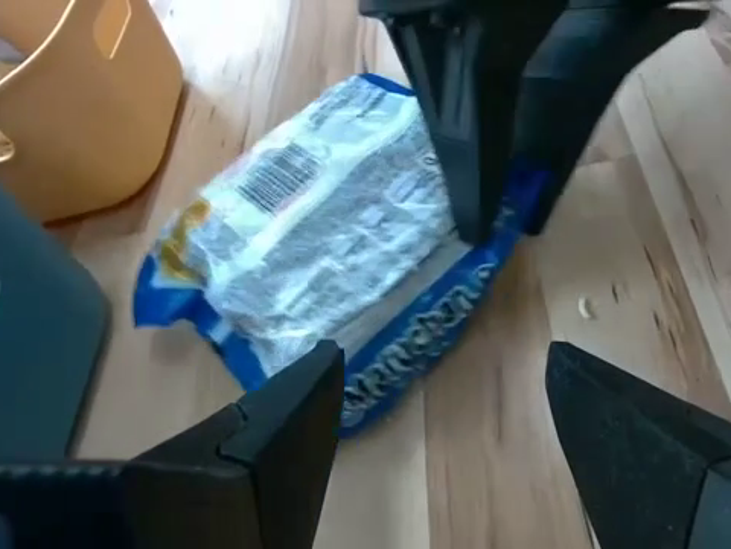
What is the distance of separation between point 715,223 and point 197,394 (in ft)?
0.634

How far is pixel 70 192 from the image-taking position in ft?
0.794

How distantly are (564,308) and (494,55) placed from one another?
8.3cm

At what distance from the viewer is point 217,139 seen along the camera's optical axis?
0.273m

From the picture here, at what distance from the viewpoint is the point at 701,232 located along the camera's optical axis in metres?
0.155

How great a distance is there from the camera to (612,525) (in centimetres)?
7.6

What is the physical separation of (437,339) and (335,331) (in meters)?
0.032

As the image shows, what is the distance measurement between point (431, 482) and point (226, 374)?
0.290 feet

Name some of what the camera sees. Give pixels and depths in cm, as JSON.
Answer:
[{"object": "blue packet", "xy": [329, 229], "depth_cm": 16.5}]

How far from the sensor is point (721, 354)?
0.441 ft

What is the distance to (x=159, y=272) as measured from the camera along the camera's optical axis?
18.5 cm

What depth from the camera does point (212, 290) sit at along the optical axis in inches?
6.62

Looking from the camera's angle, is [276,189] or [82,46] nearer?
[276,189]

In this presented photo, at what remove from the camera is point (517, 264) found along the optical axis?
0.173 m

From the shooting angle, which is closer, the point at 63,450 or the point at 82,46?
the point at 63,450

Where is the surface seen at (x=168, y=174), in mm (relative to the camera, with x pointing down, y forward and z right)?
(-53, 270, -103)

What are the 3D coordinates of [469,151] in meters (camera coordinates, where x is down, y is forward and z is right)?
(-0.036, 0.142, 0.031)

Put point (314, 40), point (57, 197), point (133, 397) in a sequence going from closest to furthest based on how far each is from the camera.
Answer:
point (133, 397), point (57, 197), point (314, 40)
